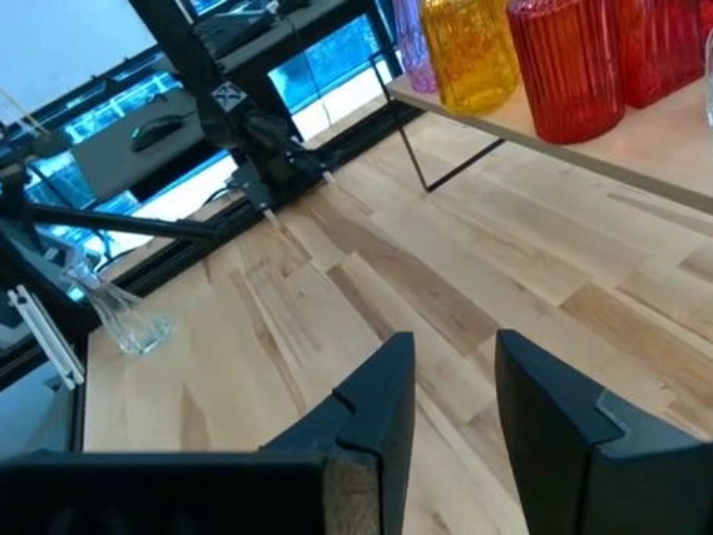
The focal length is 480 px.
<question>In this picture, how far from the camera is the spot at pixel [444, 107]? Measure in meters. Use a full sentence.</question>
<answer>The distance from the camera to the spot at pixel [444, 107] is 0.411 meters.</answer>
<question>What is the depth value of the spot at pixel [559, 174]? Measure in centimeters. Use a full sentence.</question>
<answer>The depth of the spot at pixel [559, 174] is 52.6 centimeters.</answer>
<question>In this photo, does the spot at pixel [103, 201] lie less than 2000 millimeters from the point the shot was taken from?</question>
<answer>Yes</answer>
